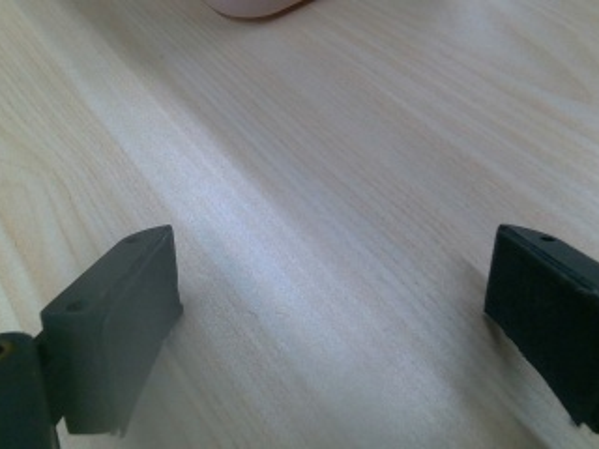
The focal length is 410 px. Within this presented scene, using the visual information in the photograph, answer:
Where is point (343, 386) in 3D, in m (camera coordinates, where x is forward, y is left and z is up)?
(0.094, -0.010, -0.038)

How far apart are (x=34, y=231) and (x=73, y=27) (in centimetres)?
9.3

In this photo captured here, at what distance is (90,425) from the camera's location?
0.06m

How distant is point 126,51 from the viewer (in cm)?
15.1

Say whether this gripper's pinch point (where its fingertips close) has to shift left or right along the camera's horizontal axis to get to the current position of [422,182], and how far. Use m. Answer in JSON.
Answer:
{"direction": "right", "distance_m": 0.029}

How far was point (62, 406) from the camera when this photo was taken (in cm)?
6.2

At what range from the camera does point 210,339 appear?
0.327 feet

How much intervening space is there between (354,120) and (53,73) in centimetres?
11.0

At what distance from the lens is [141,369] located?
0.236 feet

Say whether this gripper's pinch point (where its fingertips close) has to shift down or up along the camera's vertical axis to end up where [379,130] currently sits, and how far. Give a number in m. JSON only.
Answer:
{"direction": "up", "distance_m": 0.037}

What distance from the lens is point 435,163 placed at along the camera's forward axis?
0.13 meters

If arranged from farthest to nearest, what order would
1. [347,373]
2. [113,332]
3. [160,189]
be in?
1. [160,189]
2. [347,373]
3. [113,332]

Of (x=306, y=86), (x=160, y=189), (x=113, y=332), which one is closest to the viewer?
(x=113, y=332)

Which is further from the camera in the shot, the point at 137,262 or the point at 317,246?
the point at 317,246

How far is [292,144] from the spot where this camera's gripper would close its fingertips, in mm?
37

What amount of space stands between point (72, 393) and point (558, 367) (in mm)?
80

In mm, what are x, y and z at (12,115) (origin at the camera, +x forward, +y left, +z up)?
(136, 97, 37)

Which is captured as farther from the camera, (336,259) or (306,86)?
(306,86)

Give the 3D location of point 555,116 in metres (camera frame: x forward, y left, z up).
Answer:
(0.135, -0.085, 0.036)

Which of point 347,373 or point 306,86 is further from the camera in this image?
point 306,86

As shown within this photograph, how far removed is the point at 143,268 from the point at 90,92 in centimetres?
9.7

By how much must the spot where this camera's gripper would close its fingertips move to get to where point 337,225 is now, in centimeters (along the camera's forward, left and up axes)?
(0.2, -0.3, 0.6)

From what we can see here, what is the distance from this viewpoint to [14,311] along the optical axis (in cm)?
10.2

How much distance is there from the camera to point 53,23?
160 millimetres

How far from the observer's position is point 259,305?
0.340 ft

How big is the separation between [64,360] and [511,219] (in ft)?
0.37

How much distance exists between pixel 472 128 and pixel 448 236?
0.04 metres
